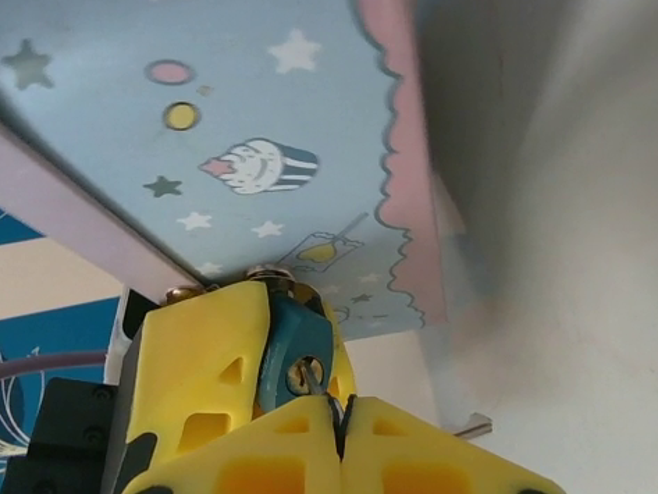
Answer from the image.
**Question:** how far away is the padlock seen at column 298, row 351 from the camera in this shot
No need to be exact.
**Answer:** 12 centimetres

**Question:** How much deeper does point column 562, row 6 sit in the image than point column 212, row 48? No need to be exact.
**Answer:** 5 centimetres

**Question:** Which object, point column 373, row 227 or point column 404, row 45, has more distance to the camera?
**Answer:** point column 373, row 227

**Question:** Say whether point column 297, row 377 is located less than 27 centimetres from the camera that shot this. Write 1 for yes and 0 for no.
**Answer:** 1

**Question:** If you measured straight from the padlock seen at column 298, row 351 to the key seen at column 337, row 409 with a ruler, what would you get? No need to be exact.
**Answer:** 3 centimetres

**Question:** Where along the depth axis is the key seen at column 337, row 409, counting from the camera? No need to be exact.
**Answer:** 9 centimetres

**Question:** If you measured straight from point column 212, row 48 to point column 527, row 316 with a ruler, what would you get? No need to be exact.
**Answer:** 13 centimetres

